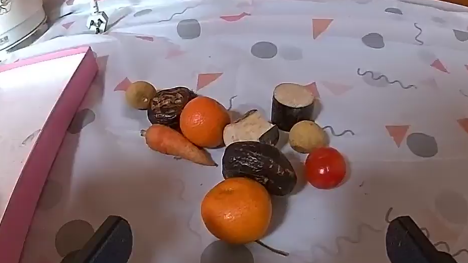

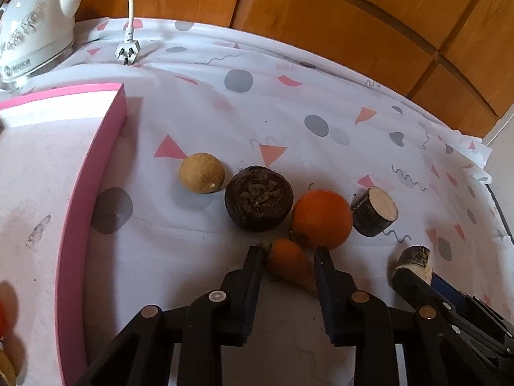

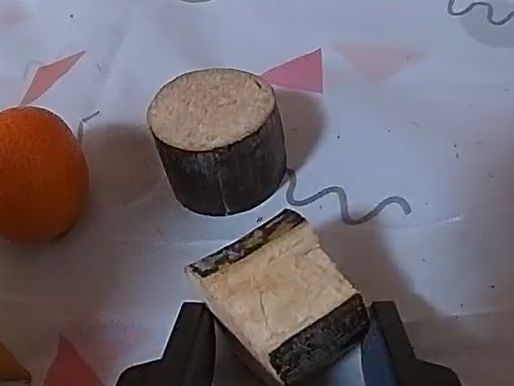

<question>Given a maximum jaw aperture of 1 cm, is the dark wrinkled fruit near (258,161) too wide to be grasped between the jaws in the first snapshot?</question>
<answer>Yes.</answer>
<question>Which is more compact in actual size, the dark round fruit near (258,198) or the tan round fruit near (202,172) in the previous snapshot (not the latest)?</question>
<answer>The tan round fruit.</answer>
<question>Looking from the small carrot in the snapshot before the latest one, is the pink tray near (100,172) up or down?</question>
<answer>Up.</answer>
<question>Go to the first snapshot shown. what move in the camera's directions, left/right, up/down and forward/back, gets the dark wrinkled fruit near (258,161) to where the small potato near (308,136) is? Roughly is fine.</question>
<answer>4 cm right / 1 cm up / 5 cm forward.</answer>
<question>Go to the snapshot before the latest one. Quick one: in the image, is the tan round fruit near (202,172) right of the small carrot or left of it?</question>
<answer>Left.</answer>
